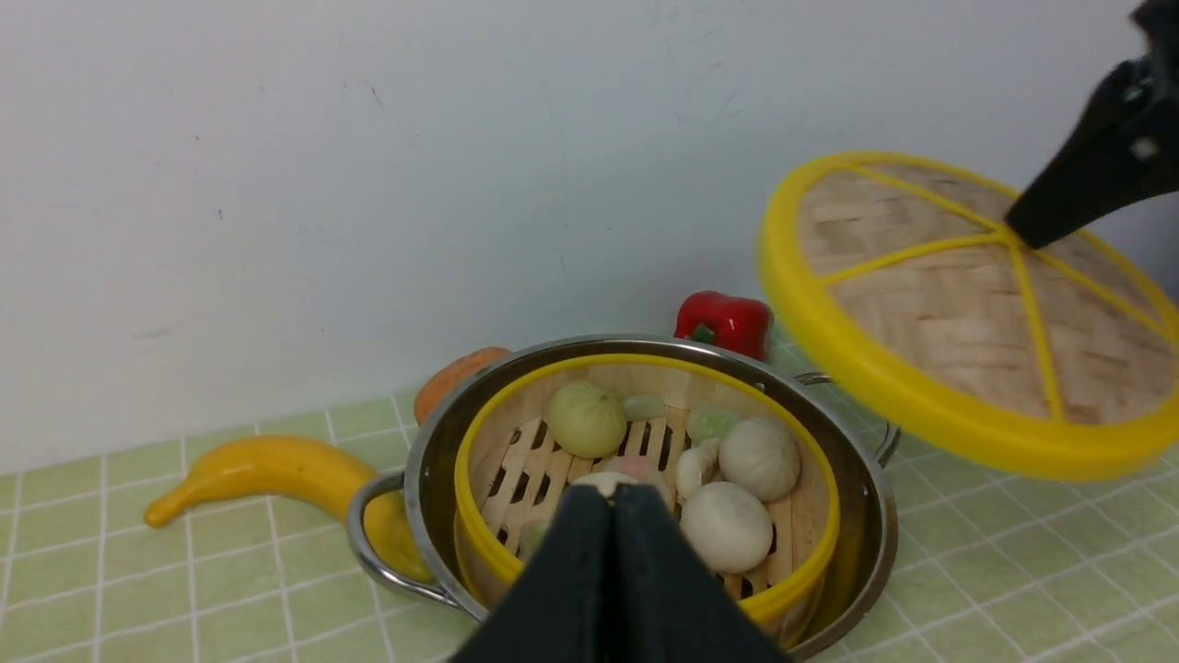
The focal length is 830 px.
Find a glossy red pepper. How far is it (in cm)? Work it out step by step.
Pixel: (727, 318)
Endpoints: (680, 308), (768, 333)
Size in the image = sqrt((768 - 680)^2 + (333 - 308)^2) = 91 px
Physical size ≈ 7.1 cm
Depth = focal length * physical size / size in the image = 830 * 7.1 / 91 = 64.8 cm
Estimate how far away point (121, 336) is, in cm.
51.4
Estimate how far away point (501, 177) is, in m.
0.560
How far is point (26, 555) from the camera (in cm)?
47.5
